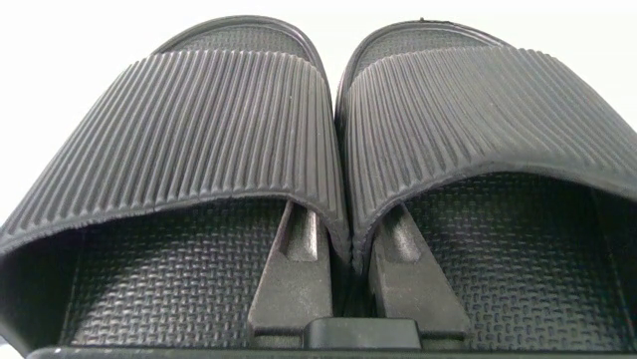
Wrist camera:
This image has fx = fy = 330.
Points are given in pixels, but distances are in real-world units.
I'm wondering how far the spot at [296, 37] is from the spot at [273, 28].
Answer: Around 1.4 centimetres.
Estimate depth: the spot at [296, 37].
Answer: I'd say 14.6 centimetres.
How far away from the viewer does the spot at [273, 28] sit?
Answer: That's 15.2 centimetres.
